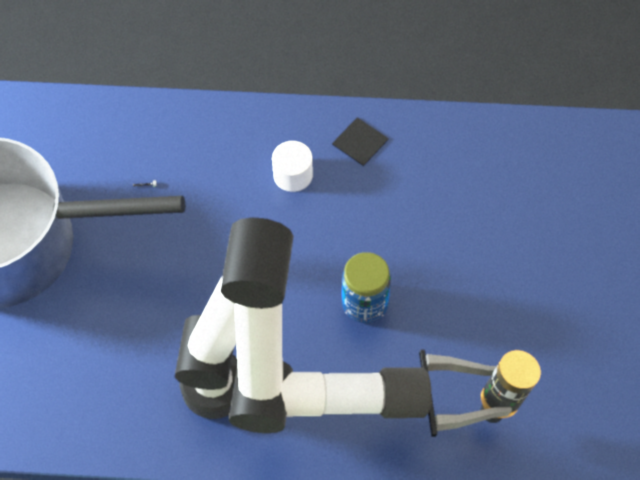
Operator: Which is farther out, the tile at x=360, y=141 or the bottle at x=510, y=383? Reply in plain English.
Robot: The tile, by depth.
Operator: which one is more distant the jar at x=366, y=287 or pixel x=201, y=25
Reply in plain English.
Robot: Pixel x=201, y=25 is more distant.
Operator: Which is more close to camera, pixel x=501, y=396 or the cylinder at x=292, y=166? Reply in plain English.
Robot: Pixel x=501, y=396, by the look of it.
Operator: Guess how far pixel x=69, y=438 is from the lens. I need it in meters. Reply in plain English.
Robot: It's about 1.51 m away.
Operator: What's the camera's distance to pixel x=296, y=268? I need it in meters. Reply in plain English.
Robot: Maybe 1.62 m.
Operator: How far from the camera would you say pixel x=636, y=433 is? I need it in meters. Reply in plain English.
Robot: I'd estimate 1.50 m.
